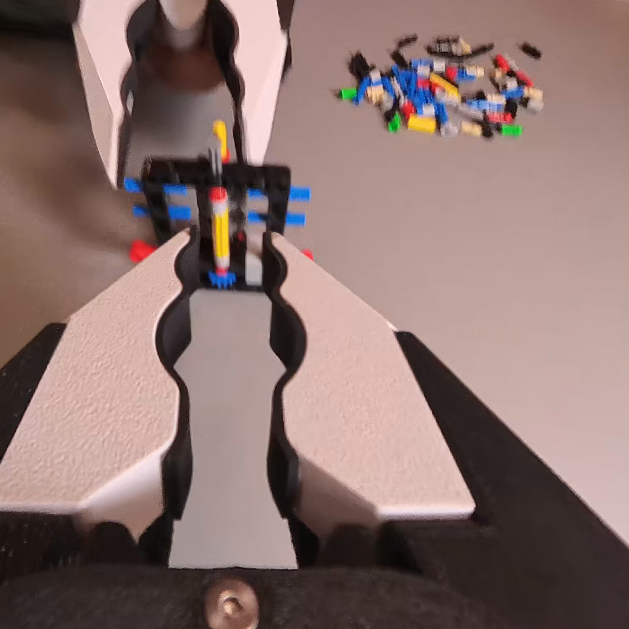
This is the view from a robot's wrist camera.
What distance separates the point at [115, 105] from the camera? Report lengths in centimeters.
16.4 cm, roughly.
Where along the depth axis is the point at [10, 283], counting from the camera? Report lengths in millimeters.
Looks like 225 mm.
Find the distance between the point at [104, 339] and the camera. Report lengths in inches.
3.4 in or so.
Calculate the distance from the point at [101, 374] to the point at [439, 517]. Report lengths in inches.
2.2 in or so.
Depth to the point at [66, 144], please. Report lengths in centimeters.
27.2 cm or so.
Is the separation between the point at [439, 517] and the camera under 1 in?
no
